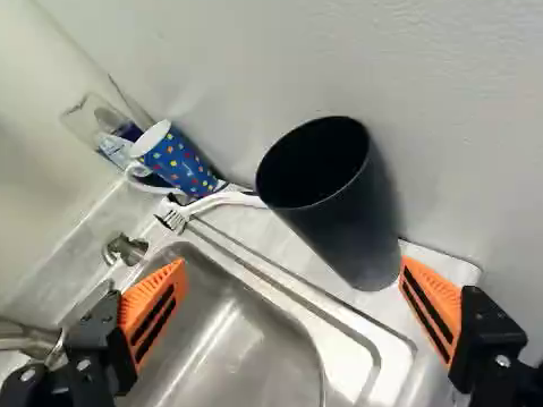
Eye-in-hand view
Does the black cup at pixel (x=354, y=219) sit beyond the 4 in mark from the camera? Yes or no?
Yes

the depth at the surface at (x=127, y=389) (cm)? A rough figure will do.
About 12 cm

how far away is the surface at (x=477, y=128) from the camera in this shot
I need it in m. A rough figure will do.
About 0.14 m

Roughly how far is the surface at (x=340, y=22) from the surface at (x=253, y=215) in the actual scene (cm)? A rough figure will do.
About 33 cm

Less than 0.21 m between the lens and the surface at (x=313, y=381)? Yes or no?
No

